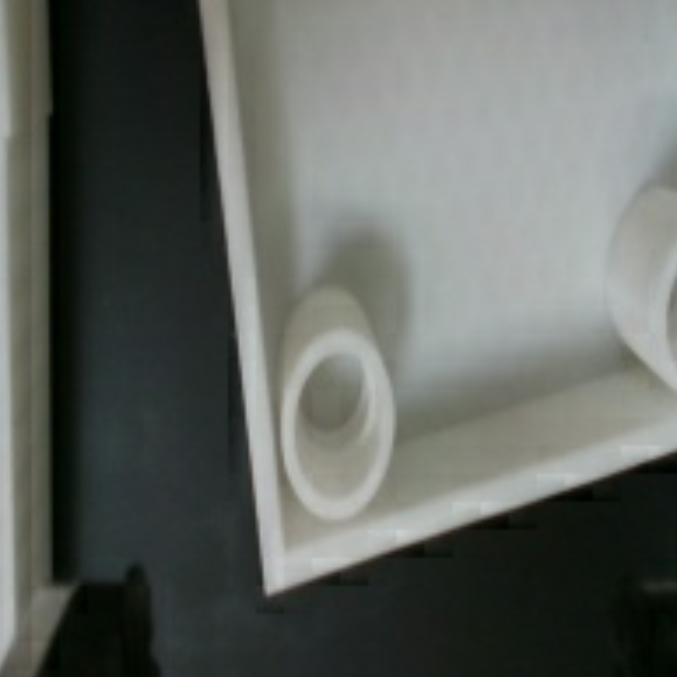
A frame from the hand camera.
Measured from the camera, pixel 173,12 is 15.9 cm away.
How much farther pixel 591,643 is than pixel 296,331 from the camera: 5.5 cm.
The camera is separated from pixel 524,454 by 17.4 cm.
Measured point to point, pixel 117,577 and pixel 615,226 are 18.0 cm apart.
The estimated distance from pixel 296,331 to pixel 173,12 is 6.2 cm.
